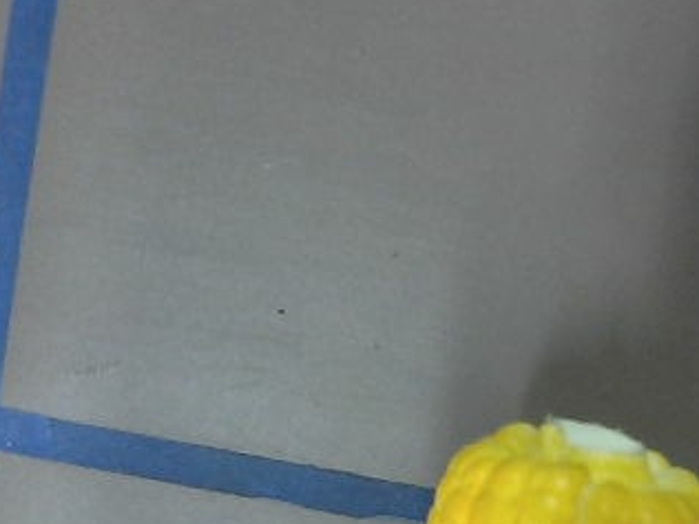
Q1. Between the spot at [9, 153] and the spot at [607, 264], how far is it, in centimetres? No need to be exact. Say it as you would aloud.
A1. fourteen centimetres

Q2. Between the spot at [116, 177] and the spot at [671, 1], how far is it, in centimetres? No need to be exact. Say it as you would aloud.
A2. thirteen centimetres

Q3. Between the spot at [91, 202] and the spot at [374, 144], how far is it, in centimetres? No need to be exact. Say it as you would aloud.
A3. seven centimetres

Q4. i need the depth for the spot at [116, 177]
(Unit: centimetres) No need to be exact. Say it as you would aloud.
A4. twenty-four centimetres

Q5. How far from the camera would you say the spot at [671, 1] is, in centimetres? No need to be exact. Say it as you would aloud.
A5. twenty-three centimetres

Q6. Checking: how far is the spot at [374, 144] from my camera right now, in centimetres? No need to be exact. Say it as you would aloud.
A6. twenty-four centimetres

